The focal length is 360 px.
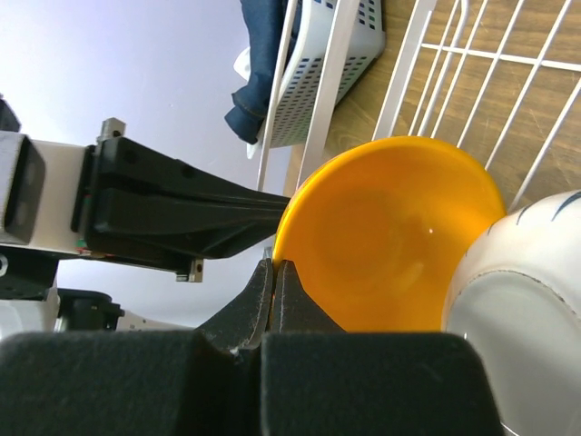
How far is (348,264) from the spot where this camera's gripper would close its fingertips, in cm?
5.1

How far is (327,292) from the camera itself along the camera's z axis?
182mm

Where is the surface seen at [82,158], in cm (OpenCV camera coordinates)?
(-11.4, -3.3, 19.1)

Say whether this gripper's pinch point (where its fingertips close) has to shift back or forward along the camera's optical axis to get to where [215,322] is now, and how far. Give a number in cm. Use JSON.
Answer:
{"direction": "back", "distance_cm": 6.5}

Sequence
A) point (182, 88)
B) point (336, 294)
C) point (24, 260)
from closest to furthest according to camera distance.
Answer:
point (336, 294) < point (24, 260) < point (182, 88)

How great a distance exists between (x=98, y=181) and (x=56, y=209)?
0.081 ft

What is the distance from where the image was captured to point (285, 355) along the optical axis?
32mm

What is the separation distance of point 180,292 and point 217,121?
48.2 centimetres

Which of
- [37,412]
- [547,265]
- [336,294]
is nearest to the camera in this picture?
[37,412]

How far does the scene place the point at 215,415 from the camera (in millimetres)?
47

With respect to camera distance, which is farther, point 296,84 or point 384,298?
point 296,84

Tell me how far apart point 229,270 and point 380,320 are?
814 millimetres

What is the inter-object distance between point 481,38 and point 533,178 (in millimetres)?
117

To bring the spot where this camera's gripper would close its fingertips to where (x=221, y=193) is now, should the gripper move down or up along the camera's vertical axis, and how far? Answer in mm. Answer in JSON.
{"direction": "up", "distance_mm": 35}

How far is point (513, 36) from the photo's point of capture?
22.9cm

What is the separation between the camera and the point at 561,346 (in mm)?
97

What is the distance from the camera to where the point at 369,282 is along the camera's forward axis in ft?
0.621

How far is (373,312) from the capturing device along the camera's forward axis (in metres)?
0.186

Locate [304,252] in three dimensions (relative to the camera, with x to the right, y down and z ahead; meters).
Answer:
(0.006, 0.015, 0.172)

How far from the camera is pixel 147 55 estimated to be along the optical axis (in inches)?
25.98

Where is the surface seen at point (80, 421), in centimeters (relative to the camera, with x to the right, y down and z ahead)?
(-1.8, 1.7, 2.9)

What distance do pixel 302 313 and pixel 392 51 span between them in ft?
1.208

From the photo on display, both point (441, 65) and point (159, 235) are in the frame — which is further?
point (441, 65)

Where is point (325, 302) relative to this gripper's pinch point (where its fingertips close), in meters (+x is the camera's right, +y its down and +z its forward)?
(0.022, 0.022, 0.031)

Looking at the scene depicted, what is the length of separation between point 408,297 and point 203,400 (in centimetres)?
16.3

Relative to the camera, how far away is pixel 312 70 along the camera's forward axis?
0.389 meters

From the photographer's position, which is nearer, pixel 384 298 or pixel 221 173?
pixel 384 298
